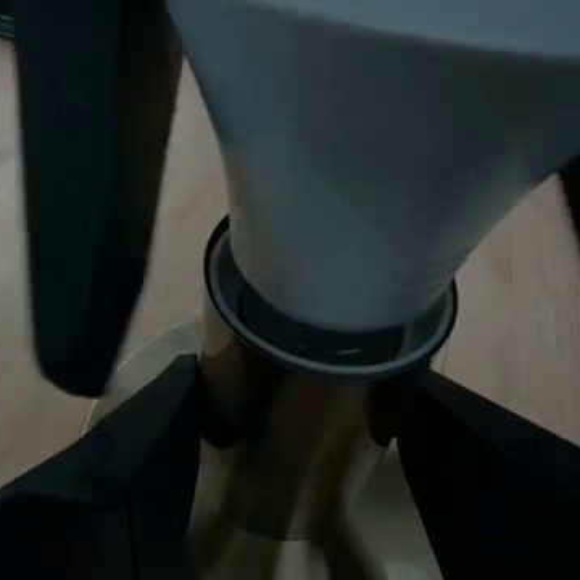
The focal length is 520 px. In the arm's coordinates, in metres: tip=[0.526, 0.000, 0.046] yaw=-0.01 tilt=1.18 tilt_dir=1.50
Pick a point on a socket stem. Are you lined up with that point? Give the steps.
Socket stem: at (294, 468)
Going straight down, the gripper lands at: (266, 482)
Offset right in the picture ~ -0.002 m
Offset up in the picture ~ -0.019 m (measured in the arm's xy plane; from this camera angle, the point appears above the landing spot)
Picture right, in the arm's axes = (cos(yaw), sin(yaw)) = (cos(-0.01), sin(-0.01)) = (1.000, -0.010)
Picture up, in the arm's axes = (-sin(yaw), cos(yaw)) = (0.010, 1.000)
Move = offset right * picture right + offset up * picture up = -0.002 * (1.000, -0.010) + (-0.019) * (0.010, 1.000) = (-0.002, -0.019) m
Target = tip + move = (0.526, 0.000) + (-0.002, -0.019) = (0.524, -0.019) m
Length of the move = sqrt((-0.002)**2 + (-0.019)**2) = 0.019 m
Lined up (within 0.02 m)? 0.019 < 0.02, so yes
